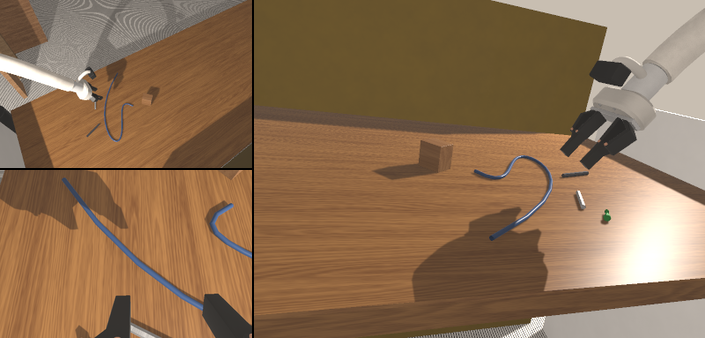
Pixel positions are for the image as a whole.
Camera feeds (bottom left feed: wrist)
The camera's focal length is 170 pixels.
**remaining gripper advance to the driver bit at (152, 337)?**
approx. 3.4cm

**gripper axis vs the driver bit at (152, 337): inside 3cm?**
no

